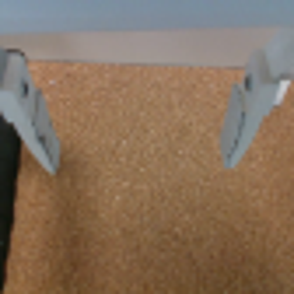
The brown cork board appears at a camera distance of 39.5 cm.
